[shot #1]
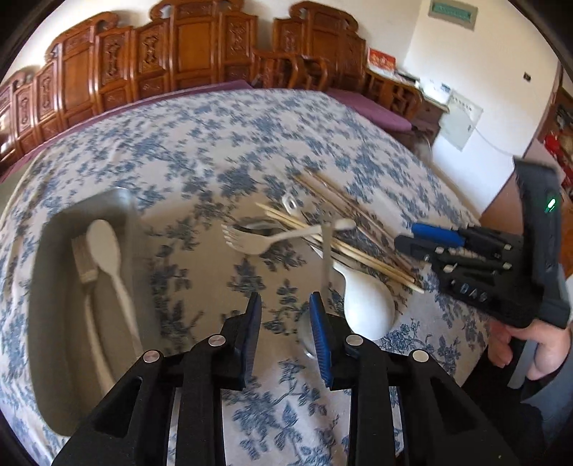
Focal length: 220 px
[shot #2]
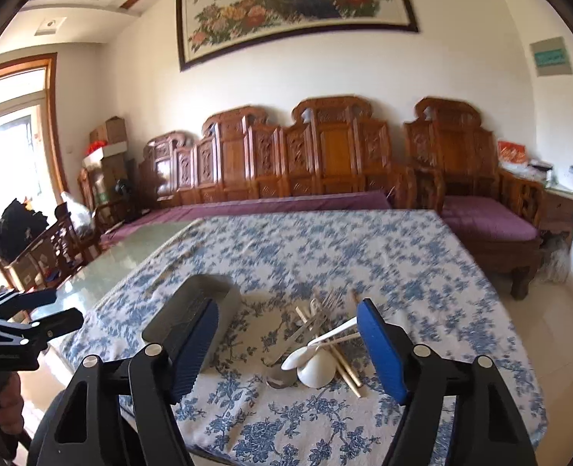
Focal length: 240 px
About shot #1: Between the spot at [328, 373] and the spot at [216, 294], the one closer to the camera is the spot at [328, 373].
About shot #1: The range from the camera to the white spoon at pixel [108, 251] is 16.3 cm.
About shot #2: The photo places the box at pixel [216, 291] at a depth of 49.1 cm.
